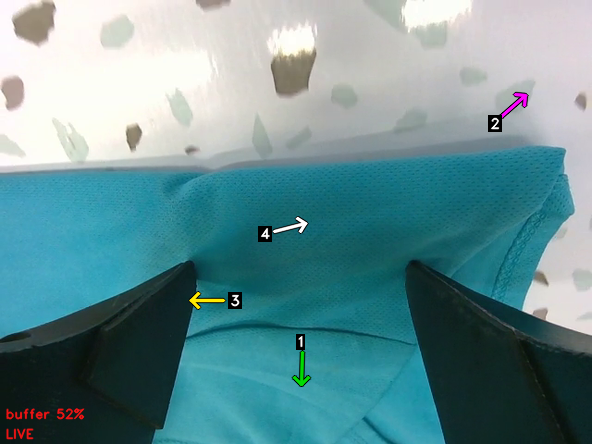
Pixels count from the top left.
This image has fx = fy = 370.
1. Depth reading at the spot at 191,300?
roughly 14.2 cm
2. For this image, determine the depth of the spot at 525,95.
roughly 11.7 cm
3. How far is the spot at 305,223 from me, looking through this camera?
roughly 13.5 cm
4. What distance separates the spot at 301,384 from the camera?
roughly 17.3 cm
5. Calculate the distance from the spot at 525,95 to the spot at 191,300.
roughly 13.9 cm
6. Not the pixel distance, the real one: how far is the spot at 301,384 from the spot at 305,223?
roughly 8.5 cm
